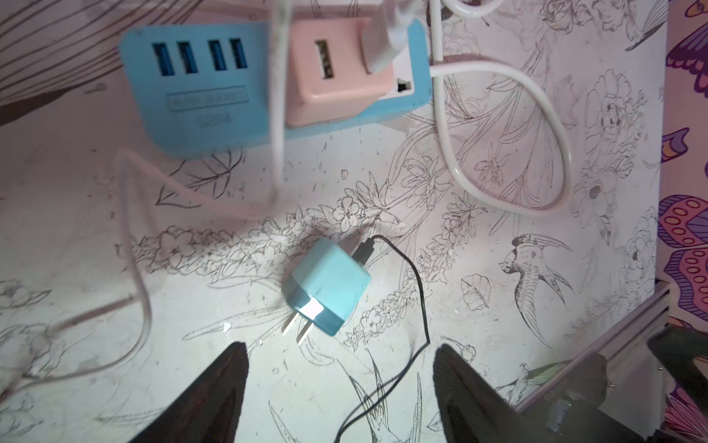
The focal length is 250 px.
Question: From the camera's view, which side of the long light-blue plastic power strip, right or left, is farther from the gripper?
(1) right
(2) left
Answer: (2)

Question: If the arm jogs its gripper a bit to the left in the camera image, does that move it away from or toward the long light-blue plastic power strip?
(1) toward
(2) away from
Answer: (1)

